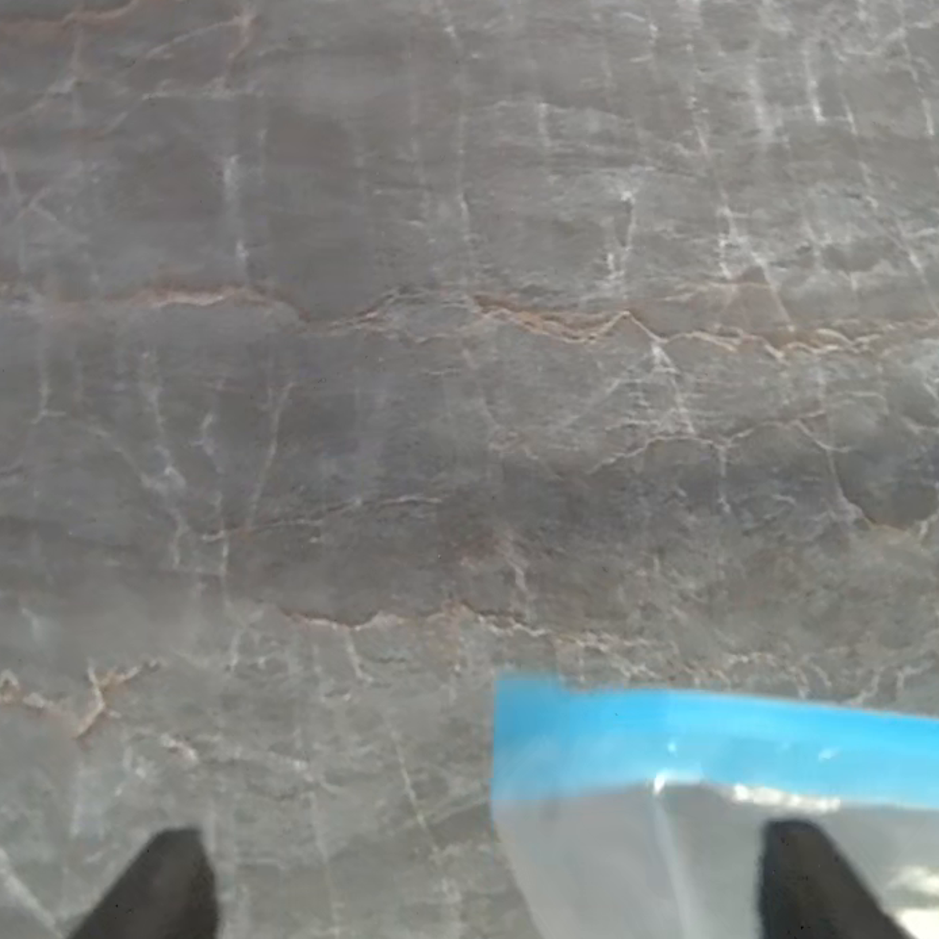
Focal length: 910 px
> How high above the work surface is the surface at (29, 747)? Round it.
around 0 in
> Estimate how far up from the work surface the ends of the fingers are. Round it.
around 3 in
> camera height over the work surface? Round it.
around 7 in
